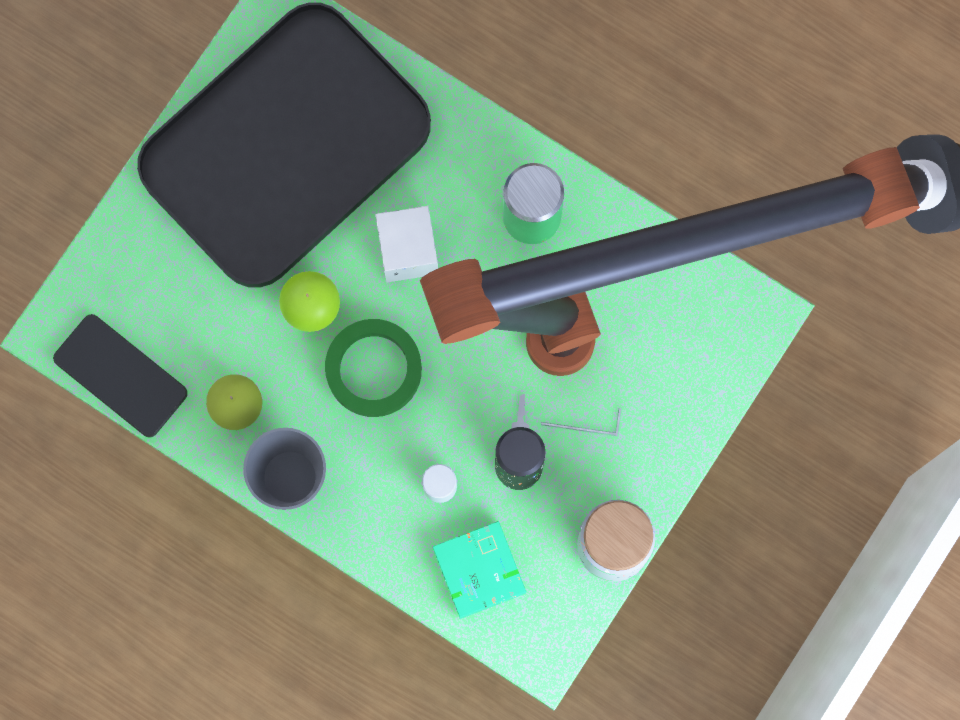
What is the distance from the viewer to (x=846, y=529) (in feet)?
11.400

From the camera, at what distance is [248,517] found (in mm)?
3479

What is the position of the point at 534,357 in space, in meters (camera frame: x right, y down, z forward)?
(0.060, -0.003, 2.850)

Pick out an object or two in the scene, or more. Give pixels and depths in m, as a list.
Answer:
- tray (284,144): 2.921 m

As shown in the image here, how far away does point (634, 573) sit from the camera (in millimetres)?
2802

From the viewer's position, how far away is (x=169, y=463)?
349.1 cm

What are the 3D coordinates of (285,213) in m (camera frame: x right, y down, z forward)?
(-0.220, -0.166, 2.908)

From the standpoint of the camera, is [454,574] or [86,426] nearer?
[454,574]

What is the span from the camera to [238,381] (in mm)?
2828

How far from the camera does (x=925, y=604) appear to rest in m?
3.458

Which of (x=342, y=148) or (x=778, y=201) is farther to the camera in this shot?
(x=342, y=148)

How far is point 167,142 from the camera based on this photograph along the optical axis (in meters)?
2.922

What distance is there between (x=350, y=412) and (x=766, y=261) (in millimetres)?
876

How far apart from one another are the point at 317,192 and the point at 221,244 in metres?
0.123

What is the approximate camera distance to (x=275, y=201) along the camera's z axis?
9.549 ft

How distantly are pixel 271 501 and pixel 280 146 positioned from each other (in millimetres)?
413

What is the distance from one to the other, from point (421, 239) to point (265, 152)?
22.1 centimetres

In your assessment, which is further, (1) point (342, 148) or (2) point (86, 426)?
(2) point (86, 426)
